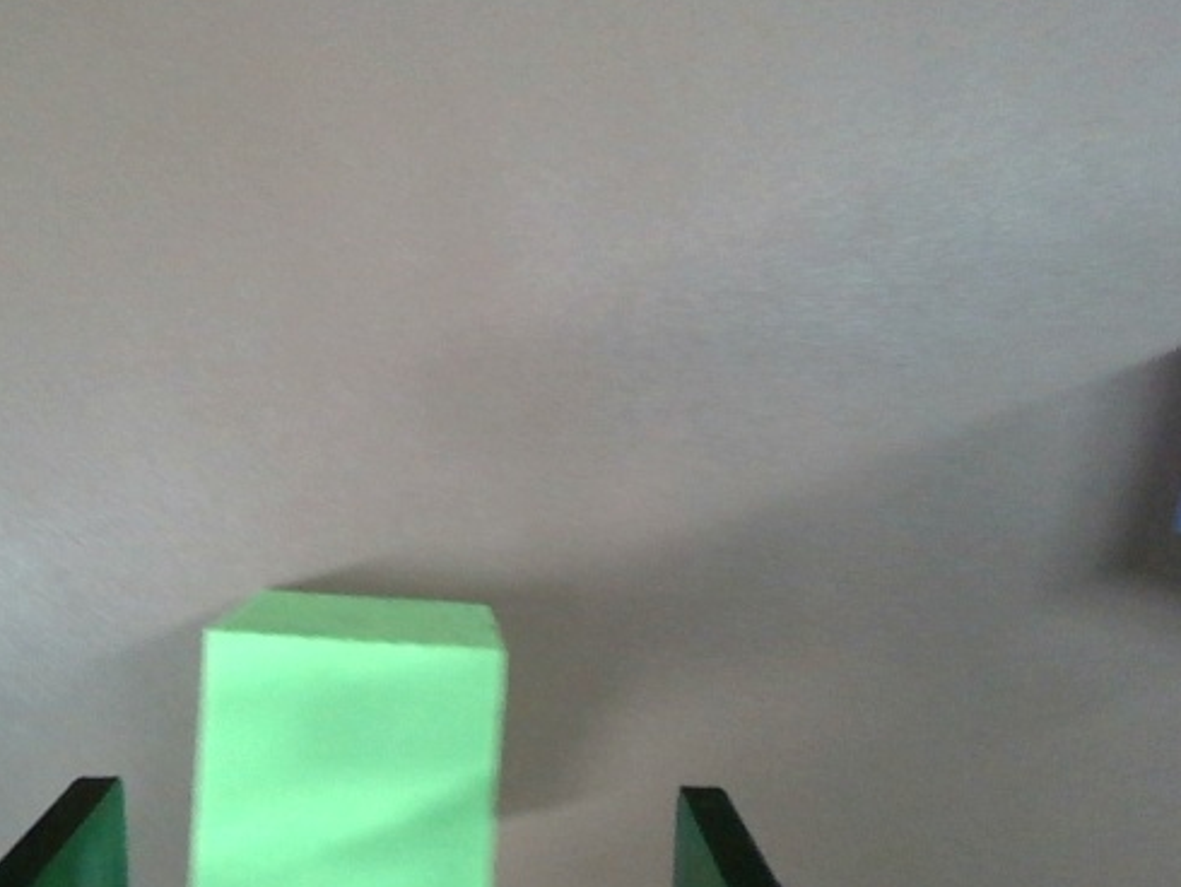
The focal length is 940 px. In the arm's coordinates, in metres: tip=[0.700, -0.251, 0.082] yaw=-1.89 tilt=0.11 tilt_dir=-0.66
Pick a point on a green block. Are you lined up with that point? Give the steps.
Green block: at (348, 741)
Spot straight below the gripper: (405, 792)
Gap right in the picture ≈ -0.011 m
Gap up in the picture ≈ 0.010 m
Picture right, in the arm's axes = (cos(yaw), sin(yaw)) = (cos(-1.89), sin(-1.89)) = (-0.314, -0.949)
Picture up, in the arm's axes = (-sin(yaw), cos(yaw)) = (0.949, -0.314)
Move = gap right · picture right + gap up · picture up = -0.011 · (-0.314, -0.949) + 0.010 · (0.949, -0.314) = (0.013, 0.007) m
New position = tip + move = (0.700, -0.251) + (0.013, 0.007) = (0.713, -0.244) m
Distance to move = √(0.013² + 0.007²) = 0.015 m
Lined up (within 0.02 m)? 0.015 < 0.02, so yes
